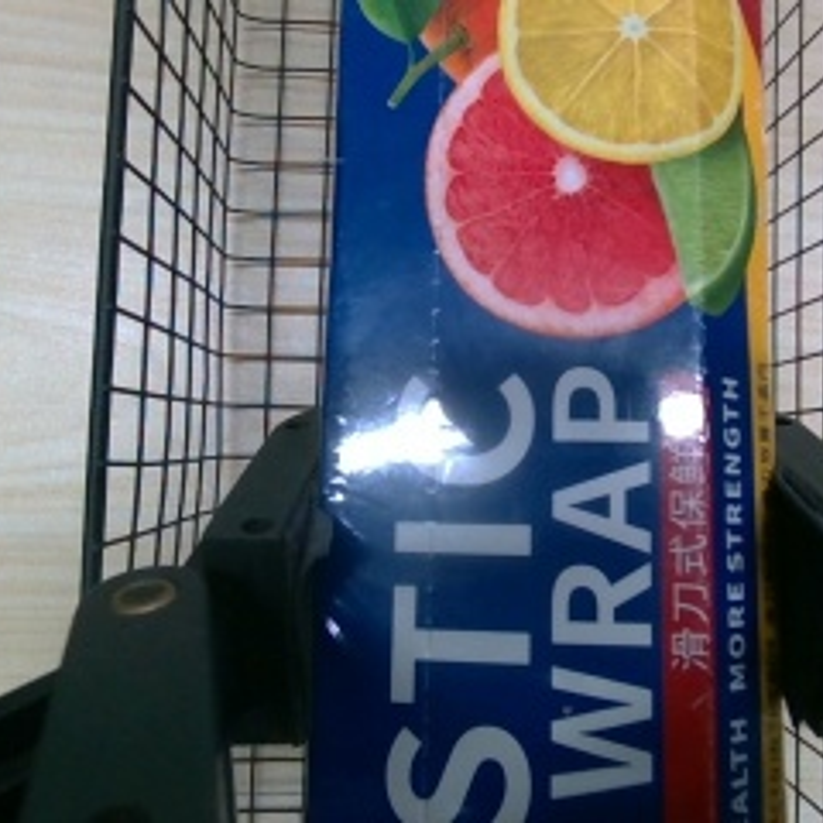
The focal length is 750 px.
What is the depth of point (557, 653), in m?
0.065
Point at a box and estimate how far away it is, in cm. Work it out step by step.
Position in the image: (546, 694)
Opposite edges: (327, 411), (769, 411)
Size in the image = 769 - 327 = 442 px
True size ≈ 4.1 cm
Distance from the camera = focal length × true size / size in the image = 750 × 4.1 / 442 = 7.0 cm
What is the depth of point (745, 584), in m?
0.067
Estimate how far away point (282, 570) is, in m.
0.062
